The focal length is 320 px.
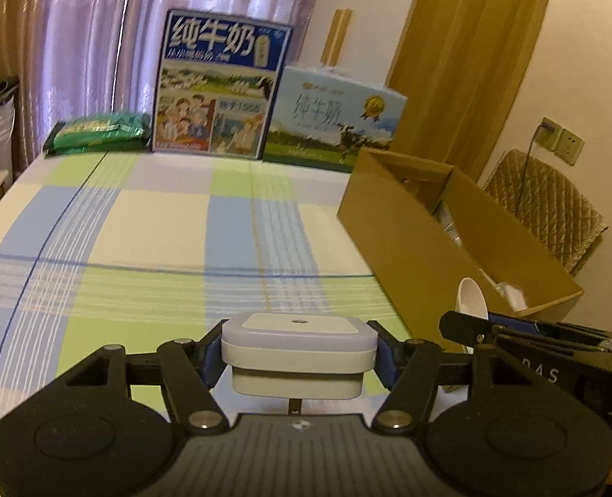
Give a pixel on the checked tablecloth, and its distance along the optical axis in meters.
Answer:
[151,231], 0.393 meters

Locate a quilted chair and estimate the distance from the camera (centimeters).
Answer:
(542, 205), 74.2 centimeters

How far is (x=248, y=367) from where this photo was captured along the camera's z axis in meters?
0.114

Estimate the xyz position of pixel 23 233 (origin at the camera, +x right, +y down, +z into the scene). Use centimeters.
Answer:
(-37.9, -2.0, 31.0)

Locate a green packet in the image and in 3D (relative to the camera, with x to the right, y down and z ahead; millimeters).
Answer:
(99, 134), at (-383, -213, 486)

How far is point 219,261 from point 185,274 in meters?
0.049

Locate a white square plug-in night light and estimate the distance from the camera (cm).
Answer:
(299, 339), 11.4 cm

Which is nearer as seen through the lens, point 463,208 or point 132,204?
point 132,204

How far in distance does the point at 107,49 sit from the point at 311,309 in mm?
1443

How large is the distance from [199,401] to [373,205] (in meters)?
0.405

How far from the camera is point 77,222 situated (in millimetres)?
361

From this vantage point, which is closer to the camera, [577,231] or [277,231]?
[277,231]

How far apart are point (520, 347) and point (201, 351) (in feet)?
0.475

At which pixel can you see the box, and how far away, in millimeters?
(411, 240), 367 millimeters

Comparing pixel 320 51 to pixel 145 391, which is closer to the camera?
pixel 145 391

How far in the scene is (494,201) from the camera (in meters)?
0.468

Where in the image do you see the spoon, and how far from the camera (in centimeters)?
(472,300), 21.0 centimeters

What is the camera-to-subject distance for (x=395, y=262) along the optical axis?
398mm

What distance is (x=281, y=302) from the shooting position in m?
0.364

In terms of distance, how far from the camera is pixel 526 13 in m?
0.630

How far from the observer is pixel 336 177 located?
2.213 feet

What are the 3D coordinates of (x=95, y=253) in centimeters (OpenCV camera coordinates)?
(-25.6, 0.6, 33.4)

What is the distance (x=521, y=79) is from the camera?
0.793 meters
